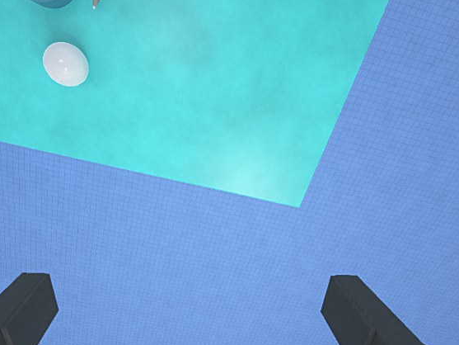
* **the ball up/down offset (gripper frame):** 3.9 inches up
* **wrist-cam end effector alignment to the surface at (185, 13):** 0.3 inches to the left and 6.1 inches up
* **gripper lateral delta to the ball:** 5.1 inches to the left
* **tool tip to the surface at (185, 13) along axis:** 9.1 inches
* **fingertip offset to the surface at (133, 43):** 2.6 inches to the left, 4.9 inches up and 9.1 inches forward
